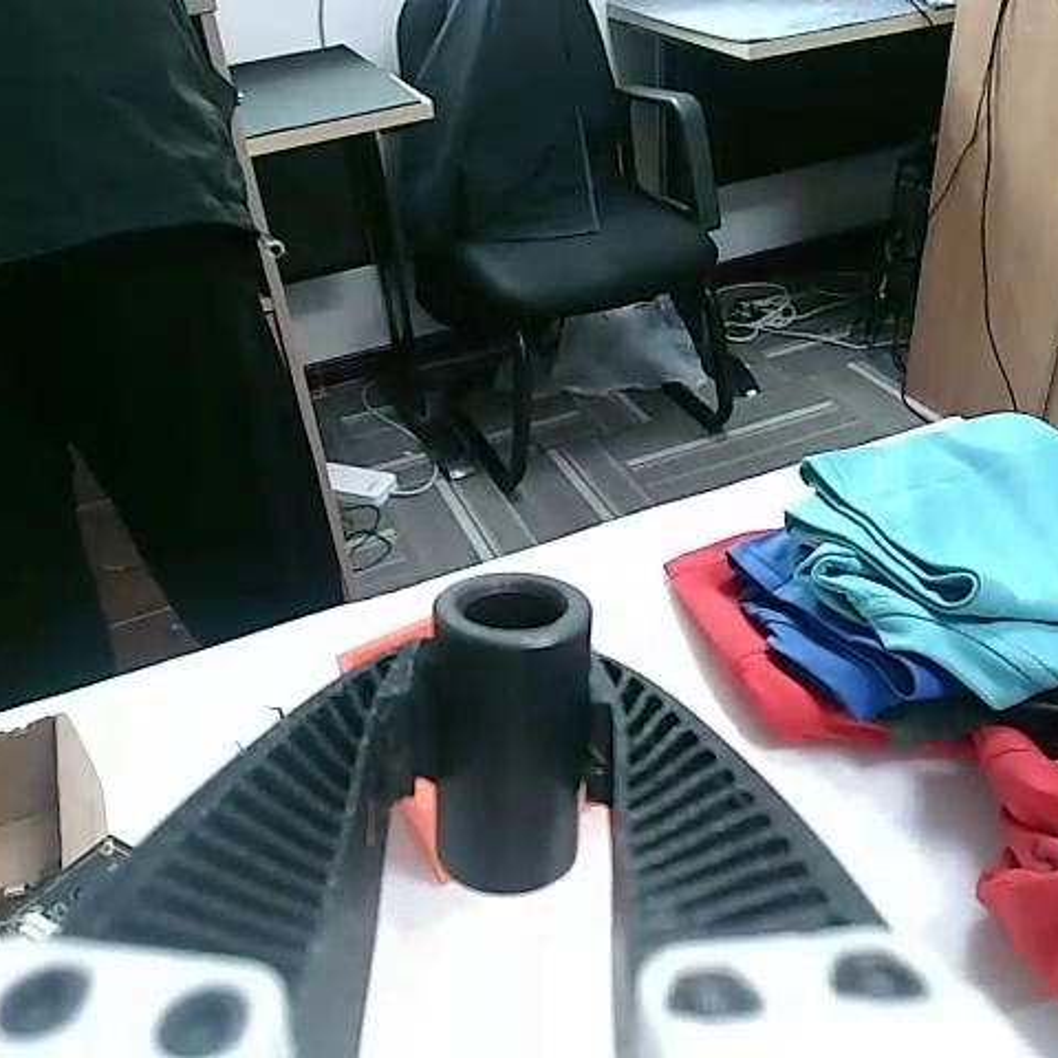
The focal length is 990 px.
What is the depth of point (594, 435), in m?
1.837
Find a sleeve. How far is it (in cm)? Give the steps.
Position in the image: (514, 752)
Opposite edges: (437, 730), (589, 738)
Size in pixels = sqrt((589 - 437)**2 + (738 - 730)**2) = 152 px
Real size ~ 2.0 cm
Depth = focal length * real size / size in pixels = 990 * 2.0 / 152 = 13.0 cm
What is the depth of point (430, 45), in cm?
166.3
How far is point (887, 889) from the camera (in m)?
0.382
